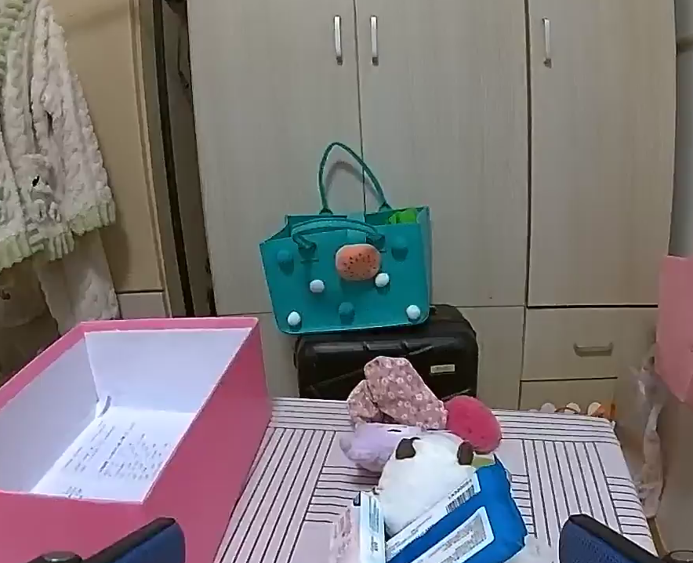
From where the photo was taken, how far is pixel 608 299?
1236 millimetres

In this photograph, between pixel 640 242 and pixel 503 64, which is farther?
pixel 640 242

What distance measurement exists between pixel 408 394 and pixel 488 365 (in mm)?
859

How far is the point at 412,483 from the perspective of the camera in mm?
372

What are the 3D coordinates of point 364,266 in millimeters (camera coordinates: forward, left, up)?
(1026, -31, 26)

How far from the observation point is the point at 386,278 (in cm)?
105.2

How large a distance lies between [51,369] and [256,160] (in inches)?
30.32

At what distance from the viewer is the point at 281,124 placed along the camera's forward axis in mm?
1167

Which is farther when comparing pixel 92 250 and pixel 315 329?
pixel 92 250

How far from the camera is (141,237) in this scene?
1.37 m

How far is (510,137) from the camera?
45.24 inches

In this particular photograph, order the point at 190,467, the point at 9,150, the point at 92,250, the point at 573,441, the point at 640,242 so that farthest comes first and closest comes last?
the point at 92,250
the point at 640,242
the point at 9,150
the point at 573,441
the point at 190,467

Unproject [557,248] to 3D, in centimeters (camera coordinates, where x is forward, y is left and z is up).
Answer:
(120.9, -45.2, 8.3)

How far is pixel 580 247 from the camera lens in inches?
47.41

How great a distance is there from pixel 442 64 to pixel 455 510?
987 millimetres

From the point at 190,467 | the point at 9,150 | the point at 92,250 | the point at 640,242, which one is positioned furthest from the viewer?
the point at 92,250

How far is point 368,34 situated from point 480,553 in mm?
1046

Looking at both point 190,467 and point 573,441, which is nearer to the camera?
point 190,467

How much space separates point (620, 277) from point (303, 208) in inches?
28.07

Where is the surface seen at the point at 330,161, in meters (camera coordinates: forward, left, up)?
(1.183, 0.034, 0.246)

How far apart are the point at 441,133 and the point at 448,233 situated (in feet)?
0.69

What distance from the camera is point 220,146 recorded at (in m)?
1.18

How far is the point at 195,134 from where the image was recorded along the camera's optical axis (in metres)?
1.18
